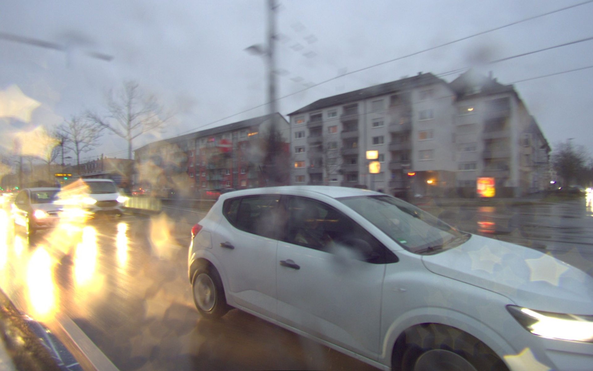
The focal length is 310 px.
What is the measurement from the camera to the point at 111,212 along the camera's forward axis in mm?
15592

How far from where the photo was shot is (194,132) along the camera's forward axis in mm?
12478

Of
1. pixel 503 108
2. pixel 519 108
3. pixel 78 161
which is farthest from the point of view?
pixel 519 108

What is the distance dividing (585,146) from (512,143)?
14688 millimetres

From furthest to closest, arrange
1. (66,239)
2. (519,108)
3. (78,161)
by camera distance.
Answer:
(519,108), (78,161), (66,239)

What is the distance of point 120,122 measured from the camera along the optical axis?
2036 cm

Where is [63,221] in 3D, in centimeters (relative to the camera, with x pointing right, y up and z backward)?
(-872, -138, -1174)

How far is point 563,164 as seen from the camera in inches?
1659

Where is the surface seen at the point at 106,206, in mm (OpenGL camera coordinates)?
(-9366, -1080, -15552)

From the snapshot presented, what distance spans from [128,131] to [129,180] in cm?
327

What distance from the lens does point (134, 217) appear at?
16071 mm

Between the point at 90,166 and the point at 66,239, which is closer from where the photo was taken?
the point at 66,239

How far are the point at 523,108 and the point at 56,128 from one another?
6380 centimetres

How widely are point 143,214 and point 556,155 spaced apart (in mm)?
51983

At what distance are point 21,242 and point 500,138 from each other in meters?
49.5

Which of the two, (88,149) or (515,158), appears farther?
(515,158)

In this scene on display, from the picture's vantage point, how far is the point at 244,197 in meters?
3.42

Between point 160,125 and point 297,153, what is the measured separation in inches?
1452

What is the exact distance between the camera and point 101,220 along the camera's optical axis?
1528cm

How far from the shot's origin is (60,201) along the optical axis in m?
11.7

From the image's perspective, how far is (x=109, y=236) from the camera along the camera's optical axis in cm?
1543

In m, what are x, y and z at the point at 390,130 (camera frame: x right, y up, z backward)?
(14.22, 7.54, -44.28)

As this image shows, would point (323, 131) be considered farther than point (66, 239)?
Yes
